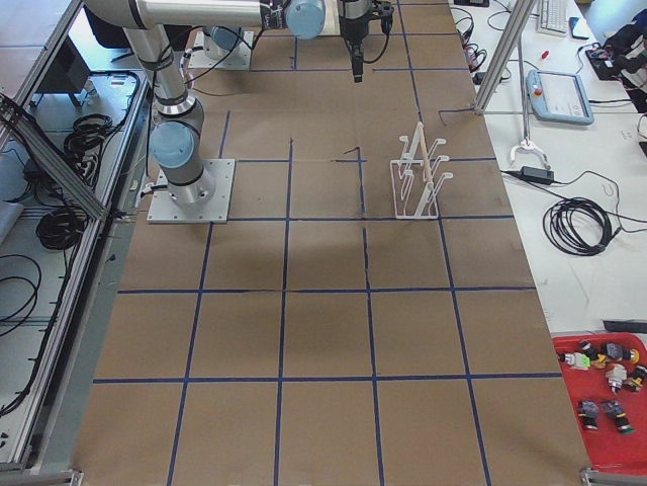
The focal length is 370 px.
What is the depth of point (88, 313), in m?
1.871
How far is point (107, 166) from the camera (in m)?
2.146
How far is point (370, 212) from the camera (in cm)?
119.0
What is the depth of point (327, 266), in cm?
110.0
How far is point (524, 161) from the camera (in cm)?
138.5
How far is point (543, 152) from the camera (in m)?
1.397
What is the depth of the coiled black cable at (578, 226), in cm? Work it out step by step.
Real span ≈ 21.6 cm
Opposite edges: (543, 226), (612, 226)
Span in pixels = 612 − 543 = 69 px
Distance = focal length × real span ÷ span in pixels = 370 × 21.6 ÷ 69 = 115.8 cm
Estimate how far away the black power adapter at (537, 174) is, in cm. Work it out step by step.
Real span ≈ 11.5 cm
Opposite edges: (520, 173), (554, 176)
Span in pixels = √((554 − 520)² + (176 − 173)²) = 34 px
Distance = focal length × real span ÷ span in pixels = 370 × 11.5 ÷ 34 = 125.1 cm
